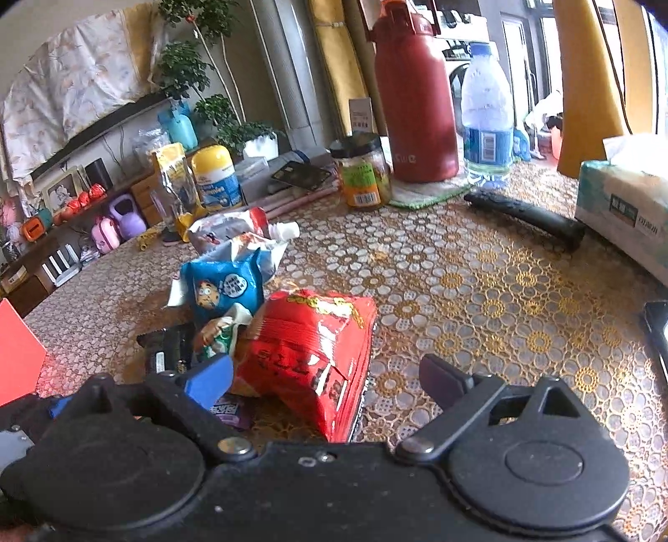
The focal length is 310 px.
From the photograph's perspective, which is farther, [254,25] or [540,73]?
[540,73]

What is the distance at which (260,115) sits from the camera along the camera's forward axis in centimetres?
150.6

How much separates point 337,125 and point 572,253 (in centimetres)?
142.2

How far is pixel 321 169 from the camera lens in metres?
0.45

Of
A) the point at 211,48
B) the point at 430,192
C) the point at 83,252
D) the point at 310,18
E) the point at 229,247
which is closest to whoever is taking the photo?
the point at 229,247

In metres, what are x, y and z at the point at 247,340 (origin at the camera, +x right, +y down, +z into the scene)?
(-0.050, 0.034, 0.185)

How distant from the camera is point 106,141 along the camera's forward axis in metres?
1.34

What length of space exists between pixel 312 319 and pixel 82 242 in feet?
6.30

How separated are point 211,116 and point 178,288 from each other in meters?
1.52

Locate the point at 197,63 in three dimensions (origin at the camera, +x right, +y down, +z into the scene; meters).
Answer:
(-0.657, -1.106, 1.176)

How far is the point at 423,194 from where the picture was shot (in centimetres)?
36.2

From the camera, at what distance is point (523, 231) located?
0.27 meters

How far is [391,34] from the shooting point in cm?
28.3

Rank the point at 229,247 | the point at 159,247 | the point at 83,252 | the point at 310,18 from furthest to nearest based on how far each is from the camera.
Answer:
the point at 83,252 > the point at 310,18 > the point at 159,247 > the point at 229,247

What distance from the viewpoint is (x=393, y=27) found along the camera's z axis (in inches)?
10.81

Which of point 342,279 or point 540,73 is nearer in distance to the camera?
point 342,279

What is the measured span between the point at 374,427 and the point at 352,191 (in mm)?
268

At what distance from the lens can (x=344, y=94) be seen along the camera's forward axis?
1273 mm

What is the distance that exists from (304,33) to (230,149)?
0.70 meters

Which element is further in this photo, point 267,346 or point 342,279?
point 342,279

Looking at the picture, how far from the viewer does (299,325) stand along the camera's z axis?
17.2cm

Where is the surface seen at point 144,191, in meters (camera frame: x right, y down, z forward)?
(-0.923, -0.468, 1.323)

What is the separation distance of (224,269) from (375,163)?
0.20 meters
